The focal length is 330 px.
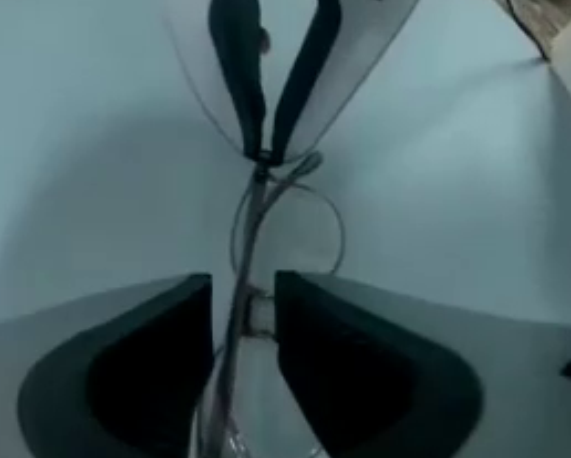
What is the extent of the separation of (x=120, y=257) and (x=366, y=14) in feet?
0.54

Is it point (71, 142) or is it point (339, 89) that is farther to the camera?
point (71, 142)

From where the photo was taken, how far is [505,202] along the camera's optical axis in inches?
7.70

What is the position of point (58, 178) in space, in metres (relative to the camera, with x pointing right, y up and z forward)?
(-0.146, 0.025, 0.187)

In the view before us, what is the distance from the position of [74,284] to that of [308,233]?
0.419 feet

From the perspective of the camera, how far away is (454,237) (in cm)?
18.5

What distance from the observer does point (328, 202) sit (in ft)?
0.63

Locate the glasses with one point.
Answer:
(268, 224)

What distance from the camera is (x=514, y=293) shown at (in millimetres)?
172

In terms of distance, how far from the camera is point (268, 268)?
17.4 cm

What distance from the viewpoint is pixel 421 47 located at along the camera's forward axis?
25.6cm

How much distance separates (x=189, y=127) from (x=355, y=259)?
135 mm

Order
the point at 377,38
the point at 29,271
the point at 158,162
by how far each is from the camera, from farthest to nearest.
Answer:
the point at 158,162 → the point at 29,271 → the point at 377,38

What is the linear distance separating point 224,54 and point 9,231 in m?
0.17

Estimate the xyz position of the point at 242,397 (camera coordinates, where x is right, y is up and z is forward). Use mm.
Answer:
(-17, -75, 148)

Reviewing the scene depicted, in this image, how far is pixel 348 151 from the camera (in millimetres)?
207

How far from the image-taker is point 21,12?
0.899 ft

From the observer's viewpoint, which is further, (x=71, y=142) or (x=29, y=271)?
(x=71, y=142)
